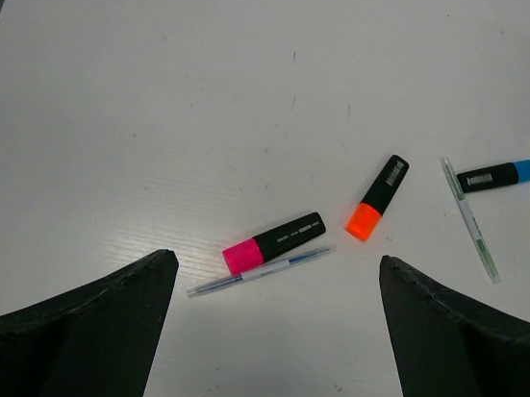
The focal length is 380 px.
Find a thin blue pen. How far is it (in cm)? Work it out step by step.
Position in the image: (276, 266)
Edge pixels: (187, 294), (334, 248)
Span in the image = sqrt((334 - 187)**2 + (294 - 248)**2) = 154 px
Physical span ~ 15.2 cm
Distance = focal length * physical span / span in the image = 380 * 15.2 / 154 = 37.5 cm
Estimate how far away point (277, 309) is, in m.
0.37
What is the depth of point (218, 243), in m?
0.37
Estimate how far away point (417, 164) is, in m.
0.43
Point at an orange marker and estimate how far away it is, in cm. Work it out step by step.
Position in the image: (370, 210)
Edge pixels: (368, 191), (389, 204)
Span in the image = sqrt((389 - 368)**2 + (204 - 191)**2) = 25 px
Physical span ~ 2.6 cm
Distance = focal length * physical span / span in the image = 380 * 2.6 / 25 = 39.5 cm
